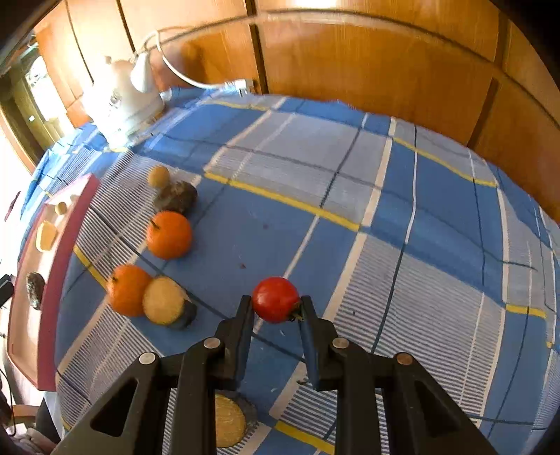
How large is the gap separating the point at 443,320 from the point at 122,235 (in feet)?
0.999

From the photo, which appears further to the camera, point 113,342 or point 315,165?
point 315,165

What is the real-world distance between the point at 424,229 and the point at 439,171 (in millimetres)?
103

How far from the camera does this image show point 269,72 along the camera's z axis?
0.295m

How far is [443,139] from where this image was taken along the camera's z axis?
0.719 feet

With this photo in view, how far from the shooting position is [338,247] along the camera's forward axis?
158 mm

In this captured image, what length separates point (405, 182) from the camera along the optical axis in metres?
0.182

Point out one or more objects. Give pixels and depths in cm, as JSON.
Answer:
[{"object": "blue checked cloth", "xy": [350, 175], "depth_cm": 19.1}, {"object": "red fruit", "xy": [275, 299], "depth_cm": 10.6}]

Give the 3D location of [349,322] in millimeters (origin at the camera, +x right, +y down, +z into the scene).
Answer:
(49, 51, 130)

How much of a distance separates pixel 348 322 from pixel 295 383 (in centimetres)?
5.3

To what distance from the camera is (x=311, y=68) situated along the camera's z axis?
10.14 inches

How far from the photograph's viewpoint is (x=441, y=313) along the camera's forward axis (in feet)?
0.396

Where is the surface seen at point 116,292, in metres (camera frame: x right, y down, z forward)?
(-0.113, 0.034, 0.120)

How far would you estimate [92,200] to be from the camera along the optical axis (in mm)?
199

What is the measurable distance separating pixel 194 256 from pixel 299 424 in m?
0.148

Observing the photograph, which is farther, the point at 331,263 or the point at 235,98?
the point at 235,98

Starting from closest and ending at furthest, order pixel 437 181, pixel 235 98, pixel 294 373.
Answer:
pixel 294 373, pixel 437 181, pixel 235 98

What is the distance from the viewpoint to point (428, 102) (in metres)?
0.207
